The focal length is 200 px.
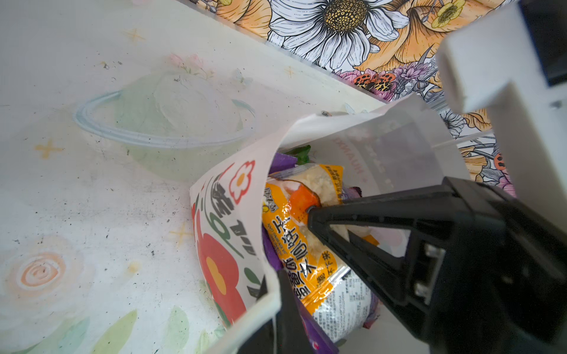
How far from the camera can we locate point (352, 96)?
24.68 inches

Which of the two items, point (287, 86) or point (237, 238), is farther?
point (287, 86)

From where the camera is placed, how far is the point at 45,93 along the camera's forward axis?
0.260 m

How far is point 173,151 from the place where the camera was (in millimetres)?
316

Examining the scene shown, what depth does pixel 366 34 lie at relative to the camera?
1.735ft

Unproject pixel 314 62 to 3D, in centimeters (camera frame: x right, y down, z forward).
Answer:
(11.5, -30.7, 60.5)

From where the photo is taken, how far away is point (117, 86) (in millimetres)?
305

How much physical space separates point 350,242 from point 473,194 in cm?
6.9

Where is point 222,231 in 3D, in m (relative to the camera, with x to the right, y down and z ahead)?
(-0.037, 0.039, 0.137)

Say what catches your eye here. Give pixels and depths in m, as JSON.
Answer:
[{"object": "orange packet", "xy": [294, 246], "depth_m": 0.131}]

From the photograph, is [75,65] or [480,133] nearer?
[75,65]

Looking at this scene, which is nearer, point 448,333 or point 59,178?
point 448,333

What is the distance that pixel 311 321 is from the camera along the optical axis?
0.388 feet

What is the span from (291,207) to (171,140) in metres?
0.267

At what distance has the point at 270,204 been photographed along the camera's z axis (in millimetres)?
132

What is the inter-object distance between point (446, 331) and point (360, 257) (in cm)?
4.4

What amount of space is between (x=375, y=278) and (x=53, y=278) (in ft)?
1.053

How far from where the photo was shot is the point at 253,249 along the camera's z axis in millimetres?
107
